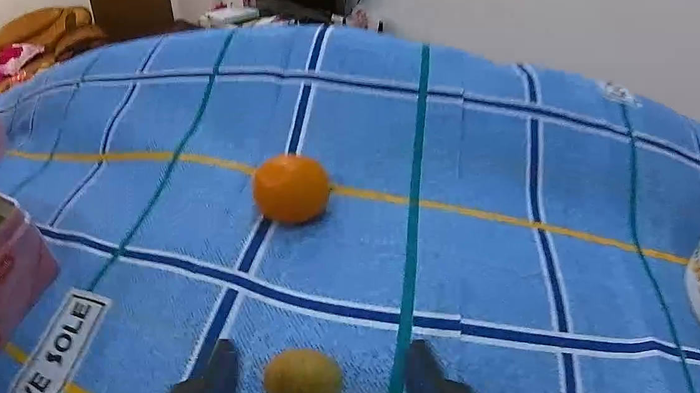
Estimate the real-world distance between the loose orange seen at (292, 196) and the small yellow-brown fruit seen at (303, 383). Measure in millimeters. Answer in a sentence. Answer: The 3D distance between the loose orange seen at (292, 196) and the small yellow-brown fruit seen at (303, 383) comes to 99 millimeters.
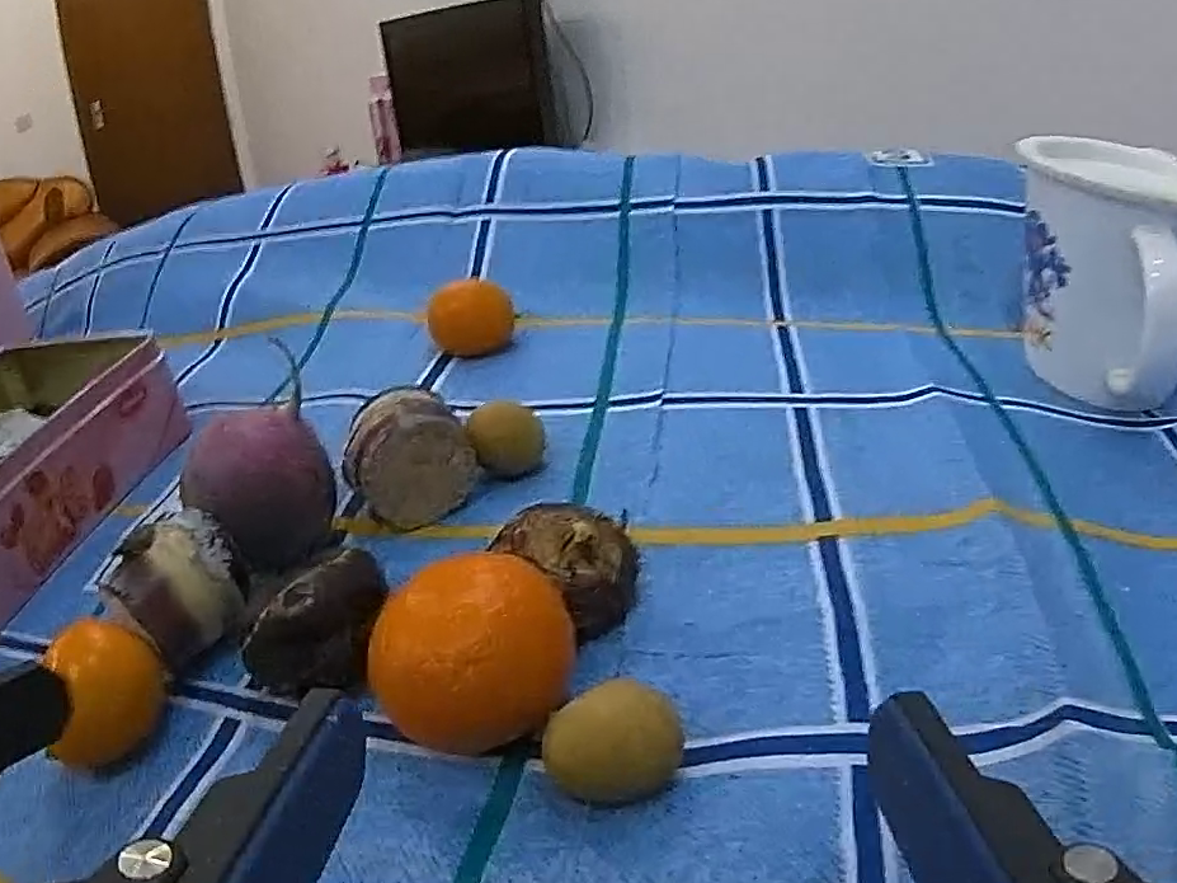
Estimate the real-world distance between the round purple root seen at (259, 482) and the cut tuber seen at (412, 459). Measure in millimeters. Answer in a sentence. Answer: The 3D distance between the round purple root seen at (259, 482) and the cut tuber seen at (412, 459) comes to 48 millimeters.
